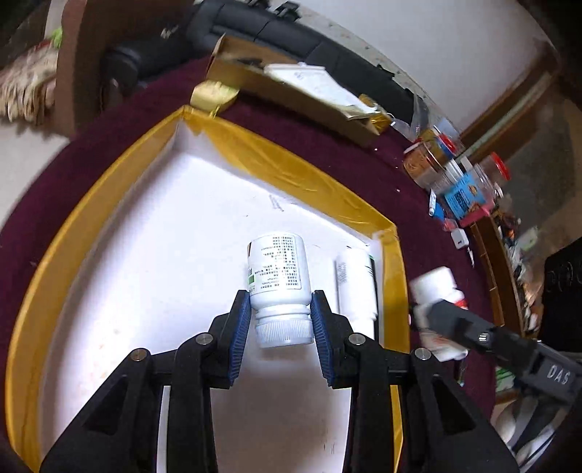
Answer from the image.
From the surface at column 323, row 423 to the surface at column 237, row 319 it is 0.107 meters.
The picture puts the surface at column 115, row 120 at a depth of 0.146 meters.
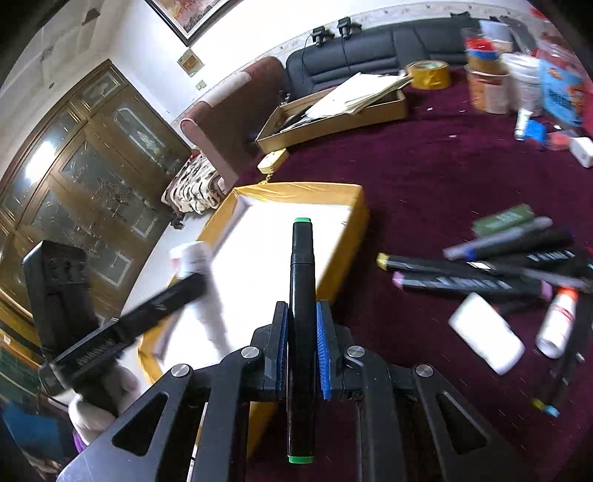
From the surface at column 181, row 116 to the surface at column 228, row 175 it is 1.885 meters.
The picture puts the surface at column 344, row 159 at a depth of 0.325 meters.
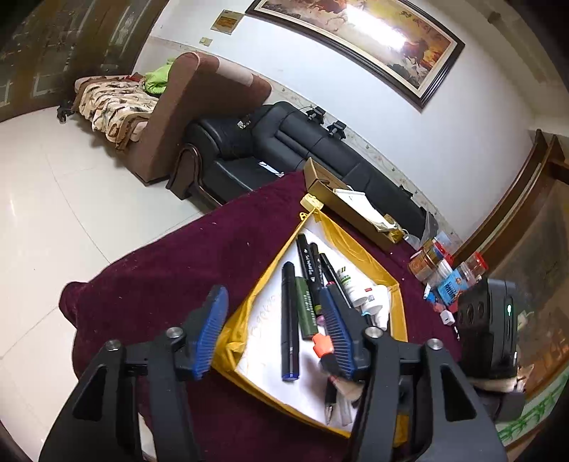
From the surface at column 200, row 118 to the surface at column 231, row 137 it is 0.242 meters.
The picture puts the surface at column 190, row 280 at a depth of 0.182 meters.
